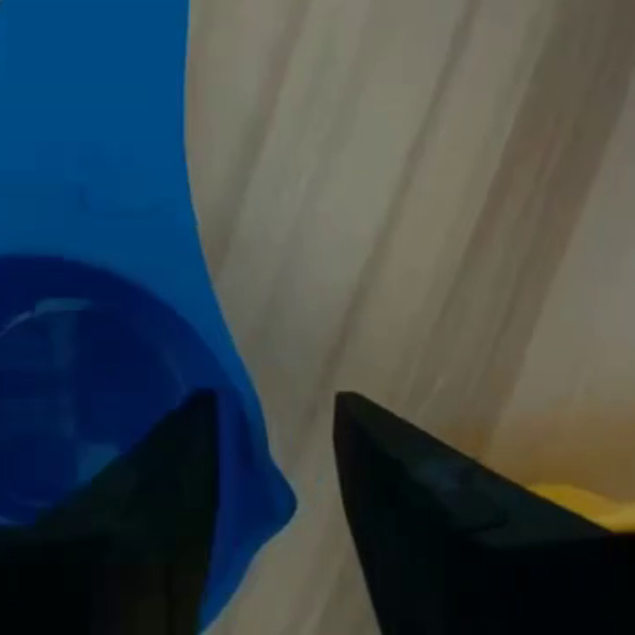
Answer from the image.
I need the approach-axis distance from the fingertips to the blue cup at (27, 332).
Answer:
2.1 cm or so.
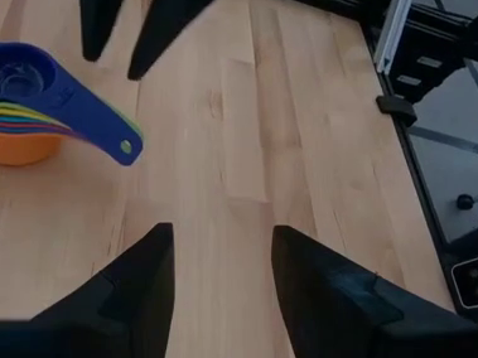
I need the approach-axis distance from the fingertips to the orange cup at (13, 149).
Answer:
19.4 cm or so.
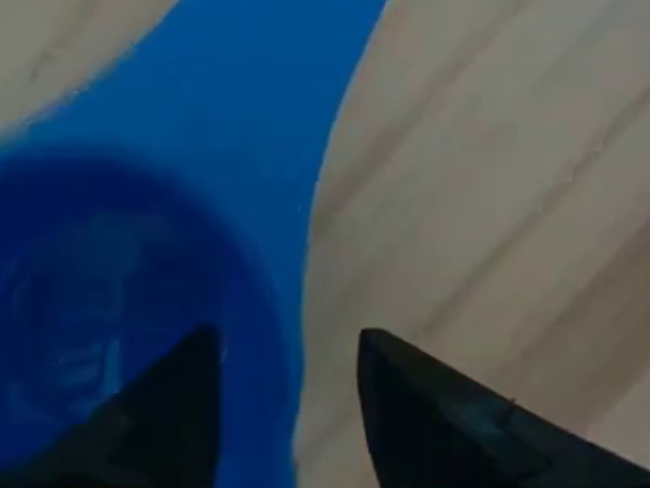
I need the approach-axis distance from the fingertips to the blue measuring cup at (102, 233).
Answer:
3.8 cm or so.
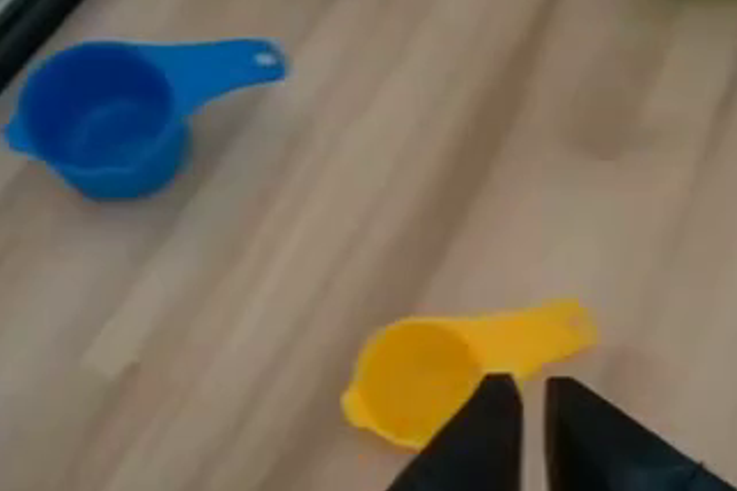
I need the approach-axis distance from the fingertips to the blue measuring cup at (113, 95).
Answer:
33.7 cm or so.
